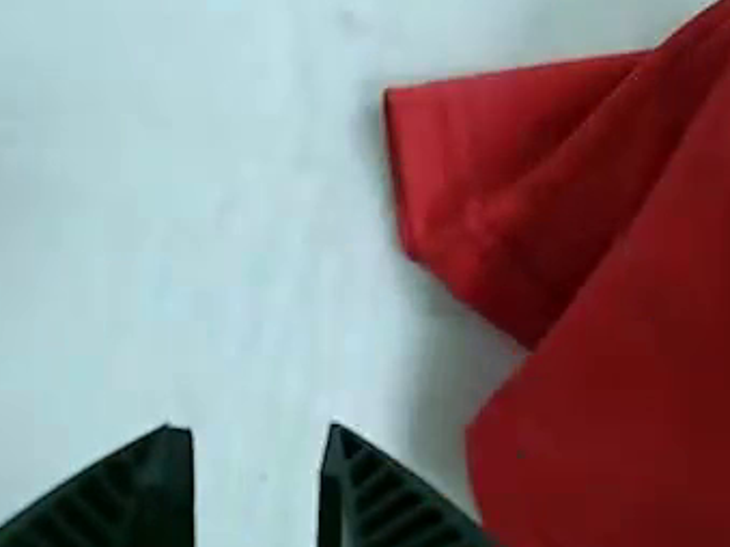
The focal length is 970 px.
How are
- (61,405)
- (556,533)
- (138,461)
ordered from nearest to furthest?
(138,461) < (556,533) < (61,405)

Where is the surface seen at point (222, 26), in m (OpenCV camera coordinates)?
(-0.038, -0.065, 0.258)

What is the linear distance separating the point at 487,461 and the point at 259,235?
3.20 inches

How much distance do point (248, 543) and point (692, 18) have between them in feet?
0.564

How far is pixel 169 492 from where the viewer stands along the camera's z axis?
119 mm

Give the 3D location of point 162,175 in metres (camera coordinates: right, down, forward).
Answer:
(-0.054, -0.026, 0.257)

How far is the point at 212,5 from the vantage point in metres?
0.258

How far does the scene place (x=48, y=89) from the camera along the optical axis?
0.259 m

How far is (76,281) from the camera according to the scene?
25.6 centimetres

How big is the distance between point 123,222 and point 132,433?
0.187 feet

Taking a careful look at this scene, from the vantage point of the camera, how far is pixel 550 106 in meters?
0.253

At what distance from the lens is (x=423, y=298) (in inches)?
9.94

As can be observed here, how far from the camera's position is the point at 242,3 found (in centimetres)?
25.8

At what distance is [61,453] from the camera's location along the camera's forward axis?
0.835 ft

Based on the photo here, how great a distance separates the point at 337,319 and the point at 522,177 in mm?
58

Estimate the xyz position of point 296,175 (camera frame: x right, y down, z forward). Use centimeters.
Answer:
(-1.8, -2.6, 25.5)

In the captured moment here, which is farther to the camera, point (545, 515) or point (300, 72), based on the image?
point (300, 72)

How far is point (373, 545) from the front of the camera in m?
0.107

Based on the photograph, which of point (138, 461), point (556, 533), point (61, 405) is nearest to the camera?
point (138, 461)

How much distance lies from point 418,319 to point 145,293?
73 millimetres

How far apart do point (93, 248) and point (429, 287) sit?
0.090m

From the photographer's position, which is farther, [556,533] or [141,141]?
[141,141]
